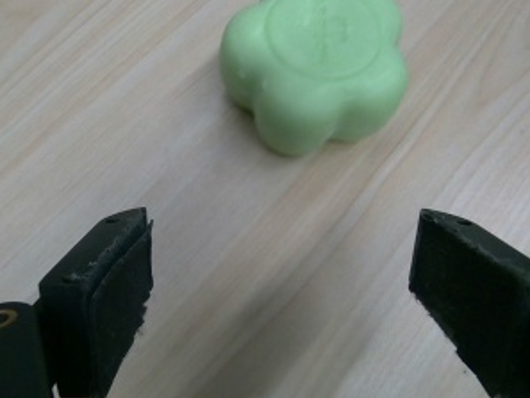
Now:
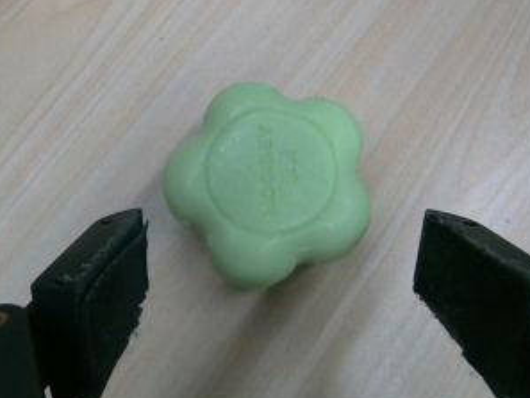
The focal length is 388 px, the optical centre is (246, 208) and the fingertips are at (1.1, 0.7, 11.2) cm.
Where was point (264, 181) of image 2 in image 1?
[317, 38]
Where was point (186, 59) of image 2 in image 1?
out of view
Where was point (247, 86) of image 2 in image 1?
out of view
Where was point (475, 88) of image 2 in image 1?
[494, 21]
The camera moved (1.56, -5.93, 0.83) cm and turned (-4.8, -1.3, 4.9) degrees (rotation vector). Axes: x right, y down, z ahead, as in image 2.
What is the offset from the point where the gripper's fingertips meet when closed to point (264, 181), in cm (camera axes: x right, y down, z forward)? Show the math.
Match in image 1: (317, 38)
Lens distortion: small
Corrected for the turn = (317, 38) rotated by (4.8, 1.3, -4.9) degrees = (312, -9)
Parallax in y = -9 - 181 = -190 px
Pixels from centre = -9 - 208 = -217 px
Depth = (focal length * move down - pixels from centre * move ahead) / parallax = (388 * (-5.93) - (-217) * 0.83) / (-190) = (-2300.84 - (-180.11)) / (-190) = -2120.73 / (-190) = 11.2 cm
Right of the camera = (x - centre x) * depth / focal length = (264 - 246) * 11.2 / 388 = 0.5 cm
Down from the camera = (y - centre y) * depth / focal length = (181 - 208) * 11.2 / 388 = -0.8 cm
Offset = (right, down, depth) - fingertips = (0.5, -0.8, 11.2) - (1.1, 0.7, 11.2) = (-0.6, -1.5, 0.0) cm
Would closing now pinch that exact spot? maybe
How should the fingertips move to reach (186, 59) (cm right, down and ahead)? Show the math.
Match in image 1: out of view, so can't triangulate
Depth by eye ≈ 15.9 cm
Right of the camera = (x - centre x) * depth / focal length = (186 - 246) * 15.9 / 388 = -2.5 cm
Down from the camera = (y - centre y) * depth / focal length = (59 - 208) * 15.9 / 388 = -6.1 cm
Offset = (right, down, depth) - fingertips = (-2.5, -6.1, 15.9) - (1.1, 0.7, 11.2) = (-3.6, -6.8, 4.7) cm
Would closing now pinch that exact spot? no
